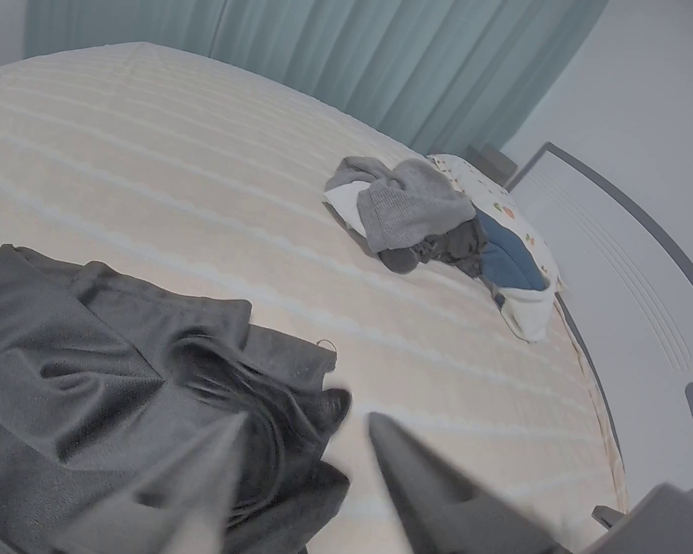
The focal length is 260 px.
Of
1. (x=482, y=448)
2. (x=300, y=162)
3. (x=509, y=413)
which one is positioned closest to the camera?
(x=482, y=448)

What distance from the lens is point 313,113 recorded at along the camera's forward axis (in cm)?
74.5

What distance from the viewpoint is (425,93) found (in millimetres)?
1199

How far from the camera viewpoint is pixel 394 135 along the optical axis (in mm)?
1375

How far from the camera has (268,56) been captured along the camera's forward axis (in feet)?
3.389

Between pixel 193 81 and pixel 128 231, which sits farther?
pixel 193 81

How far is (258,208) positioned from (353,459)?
0.272 metres

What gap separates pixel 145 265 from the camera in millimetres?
171

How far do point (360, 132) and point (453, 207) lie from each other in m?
0.665

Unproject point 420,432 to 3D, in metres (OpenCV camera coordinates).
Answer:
(0.072, 0.141, 0.213)

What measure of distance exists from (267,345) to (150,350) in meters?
0.081

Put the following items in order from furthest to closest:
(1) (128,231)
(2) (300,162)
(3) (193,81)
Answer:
(3) (193,81) > (2) (300,162) > (1) (128,231)

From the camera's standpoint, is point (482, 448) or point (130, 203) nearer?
point (130, 203)

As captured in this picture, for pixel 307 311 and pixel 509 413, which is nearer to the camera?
pixel 307 311

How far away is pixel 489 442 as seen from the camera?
24.5 cm

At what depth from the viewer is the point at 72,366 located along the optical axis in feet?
0.299

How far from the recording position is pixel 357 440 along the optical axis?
177 millimetres

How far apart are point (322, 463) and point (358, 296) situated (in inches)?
6.67

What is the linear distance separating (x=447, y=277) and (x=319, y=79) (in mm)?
1272

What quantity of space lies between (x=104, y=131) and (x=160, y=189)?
0.176 metres

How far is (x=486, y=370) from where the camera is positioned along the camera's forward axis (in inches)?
12.76

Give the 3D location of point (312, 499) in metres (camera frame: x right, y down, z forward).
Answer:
(-0.016, 0.136, 0.124)

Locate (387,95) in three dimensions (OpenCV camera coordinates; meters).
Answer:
(0.242, -0.951, 1.210)
